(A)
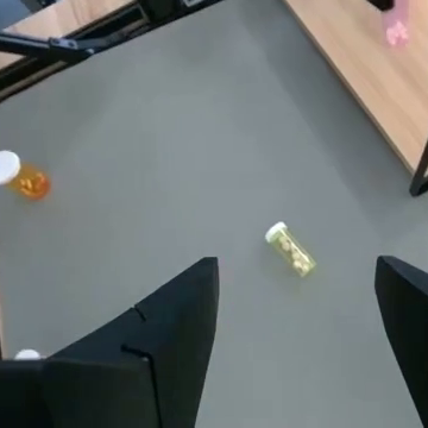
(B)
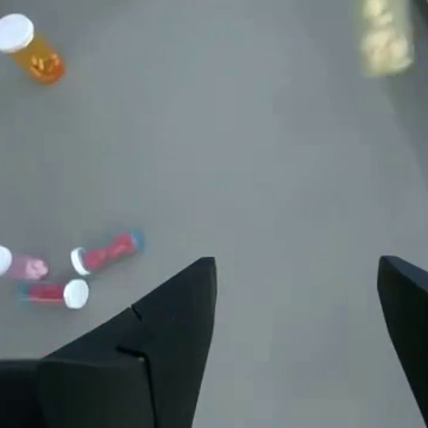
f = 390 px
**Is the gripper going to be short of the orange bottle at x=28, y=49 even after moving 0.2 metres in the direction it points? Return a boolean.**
true

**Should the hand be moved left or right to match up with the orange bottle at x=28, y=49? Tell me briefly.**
For the orange bottle at x=28, y=49, it's left.

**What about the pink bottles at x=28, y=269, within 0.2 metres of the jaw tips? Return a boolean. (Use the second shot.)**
false

